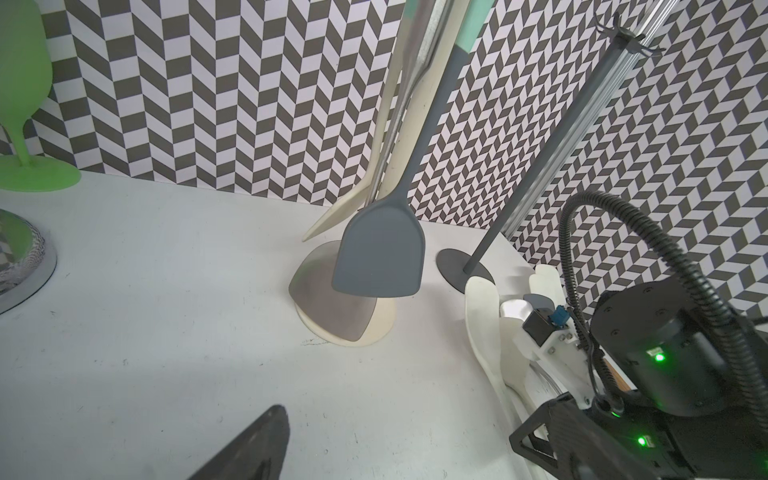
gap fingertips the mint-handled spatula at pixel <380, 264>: 18.5 centimetres
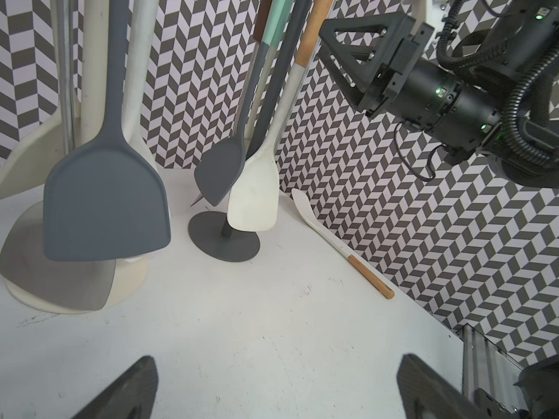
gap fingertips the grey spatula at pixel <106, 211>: 18.7 centimetres
